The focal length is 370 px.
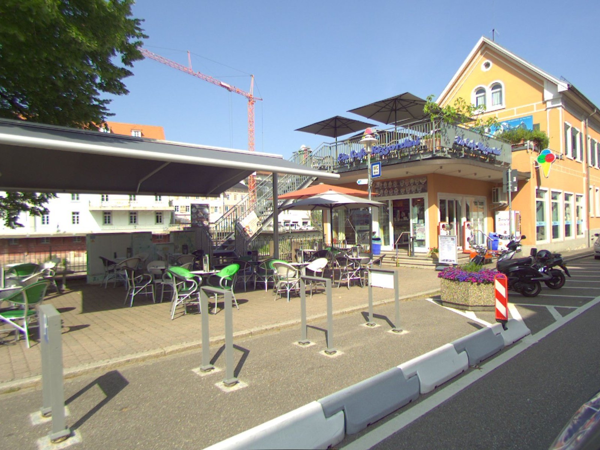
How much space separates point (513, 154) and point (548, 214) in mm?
3636

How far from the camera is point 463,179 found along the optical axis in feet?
50.2

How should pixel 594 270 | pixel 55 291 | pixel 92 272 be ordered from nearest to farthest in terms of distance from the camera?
1. pixel 55 291
2. pixel 92 272
3. pixel 594 270

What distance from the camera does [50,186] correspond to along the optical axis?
31.1 feet

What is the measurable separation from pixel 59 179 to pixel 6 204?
3.56 metres

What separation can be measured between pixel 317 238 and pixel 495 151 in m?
8.10

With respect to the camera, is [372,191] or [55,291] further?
[372,191]

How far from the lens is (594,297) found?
7607mm

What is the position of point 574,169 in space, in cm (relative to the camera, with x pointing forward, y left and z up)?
(2138, -1567, 305)

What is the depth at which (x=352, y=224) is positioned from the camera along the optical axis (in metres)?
16.7

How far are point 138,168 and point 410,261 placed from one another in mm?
9576

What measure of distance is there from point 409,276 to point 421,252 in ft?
11.7

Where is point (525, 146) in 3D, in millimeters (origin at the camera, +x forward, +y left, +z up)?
(17003, -10253, 3434)

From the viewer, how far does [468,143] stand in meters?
13.6

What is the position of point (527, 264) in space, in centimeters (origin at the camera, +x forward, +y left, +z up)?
(789, -478, -79)

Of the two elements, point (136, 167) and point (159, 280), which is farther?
point (136, 167)

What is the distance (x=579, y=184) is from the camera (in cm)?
2201

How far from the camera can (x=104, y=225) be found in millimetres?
54729

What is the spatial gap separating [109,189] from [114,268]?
2183mm

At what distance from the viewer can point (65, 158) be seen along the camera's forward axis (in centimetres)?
805

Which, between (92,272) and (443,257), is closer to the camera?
(92,272)

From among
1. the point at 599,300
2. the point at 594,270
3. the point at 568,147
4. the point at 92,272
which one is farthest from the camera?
the point at 568,147

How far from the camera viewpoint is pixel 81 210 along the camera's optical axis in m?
53.4
